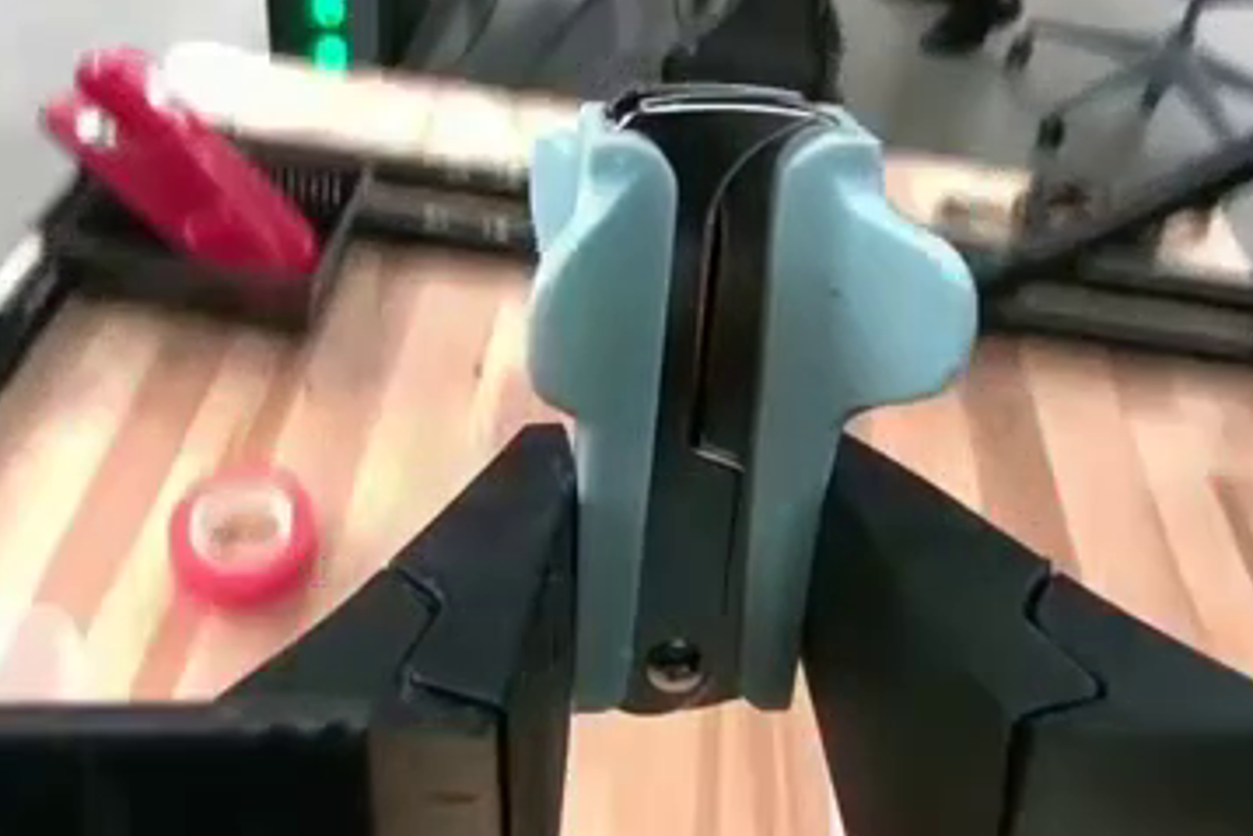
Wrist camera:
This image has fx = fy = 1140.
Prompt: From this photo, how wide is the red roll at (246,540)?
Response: I'd say 6.1 centimetres.

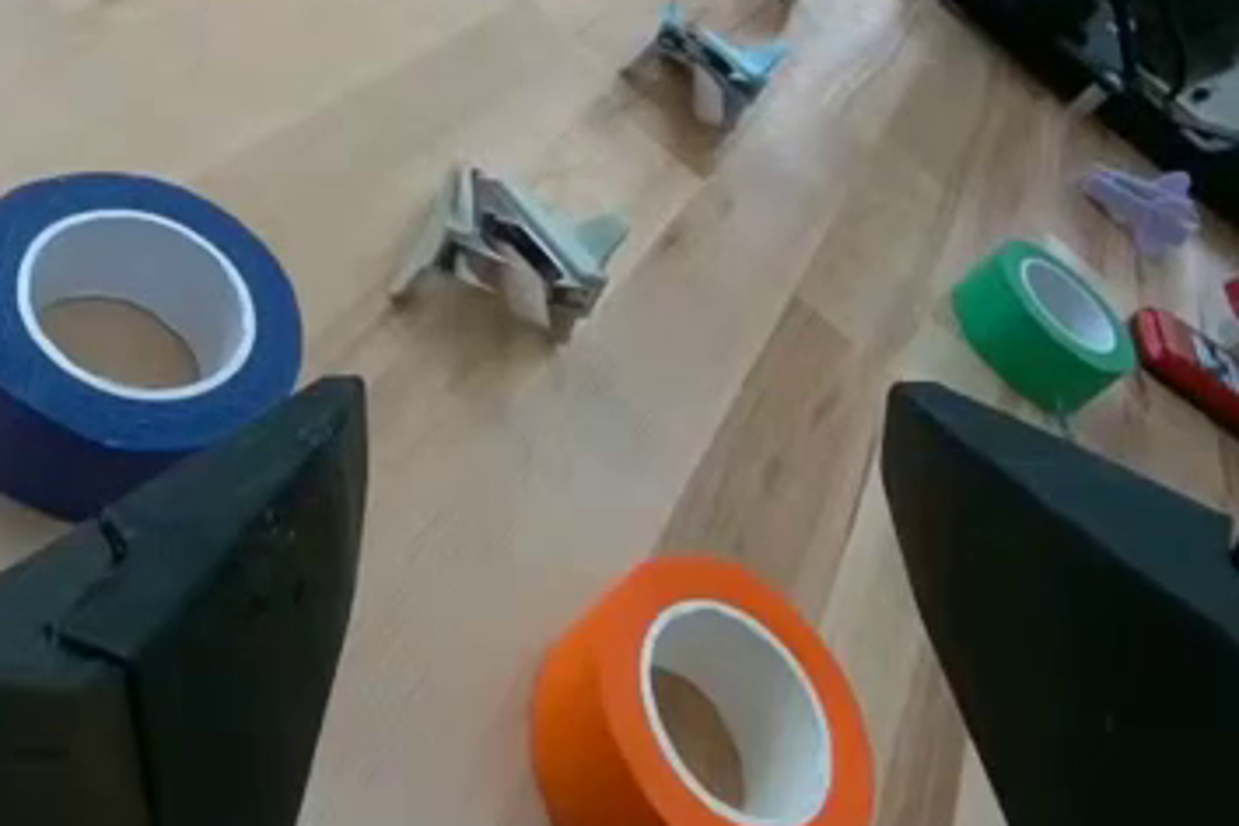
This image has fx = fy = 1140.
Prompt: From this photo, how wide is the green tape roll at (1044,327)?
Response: I'd say 5.9 centimetres.

